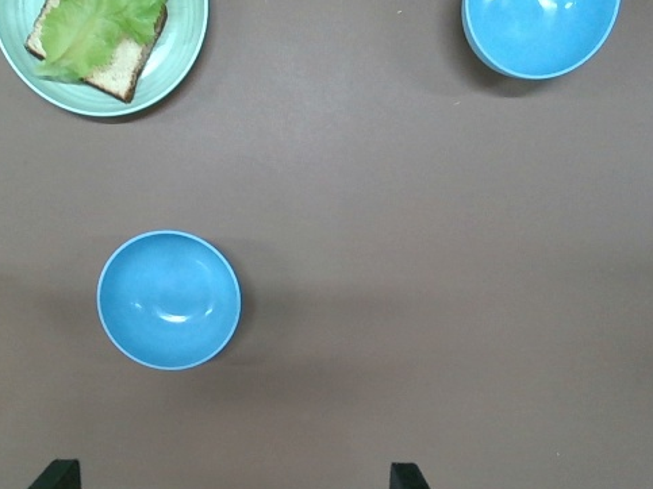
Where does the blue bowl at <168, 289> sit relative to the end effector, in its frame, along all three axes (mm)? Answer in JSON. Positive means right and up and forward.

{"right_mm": -95, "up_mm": 15, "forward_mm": 374}

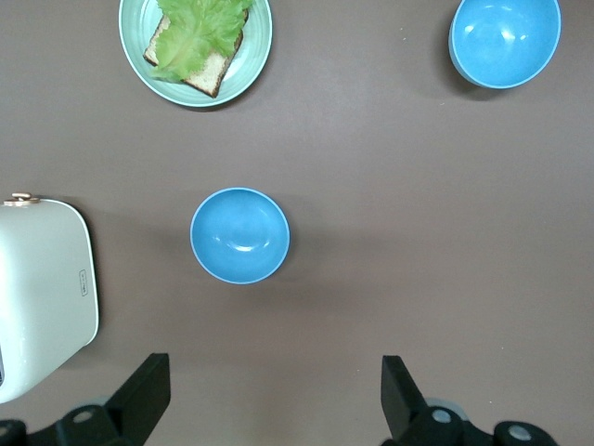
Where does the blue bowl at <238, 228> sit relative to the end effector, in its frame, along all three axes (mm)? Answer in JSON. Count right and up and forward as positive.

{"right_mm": -82, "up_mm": 28, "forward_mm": 372}

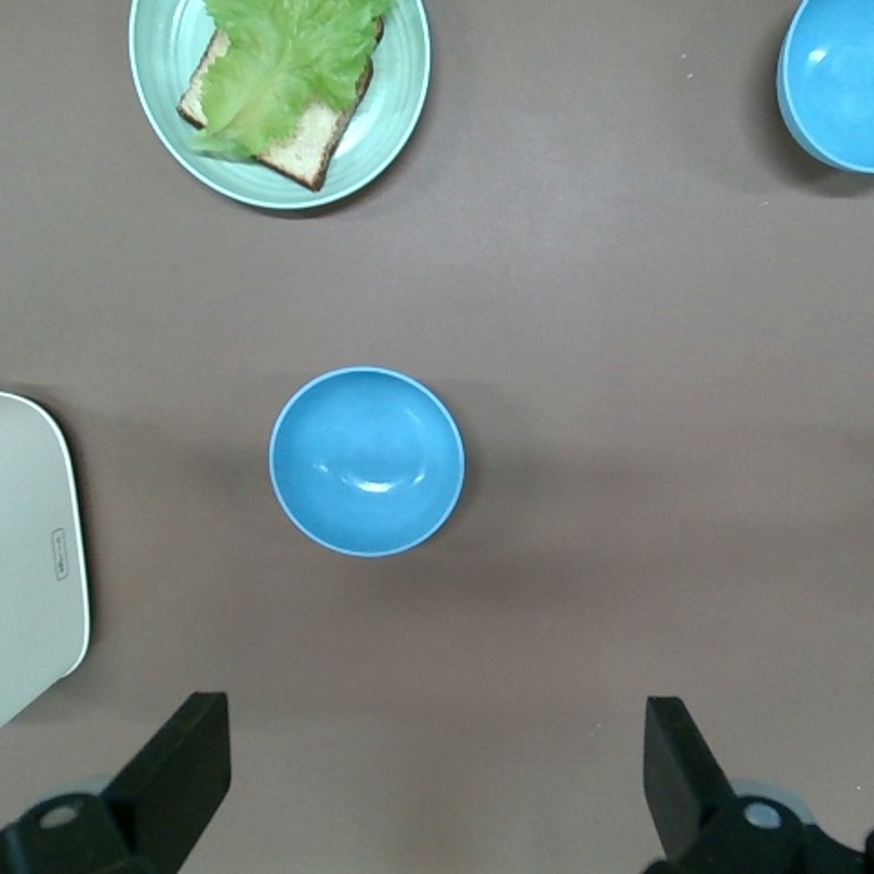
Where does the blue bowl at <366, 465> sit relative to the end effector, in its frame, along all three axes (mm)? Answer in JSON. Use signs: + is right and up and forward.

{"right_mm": -79, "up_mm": 14, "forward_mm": 374}

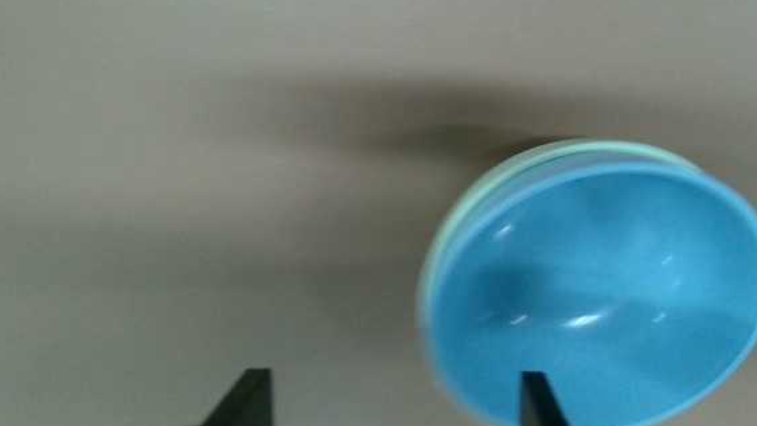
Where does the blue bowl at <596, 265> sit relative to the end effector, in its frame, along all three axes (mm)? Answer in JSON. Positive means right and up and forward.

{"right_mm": 92, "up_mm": 19, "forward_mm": 92}

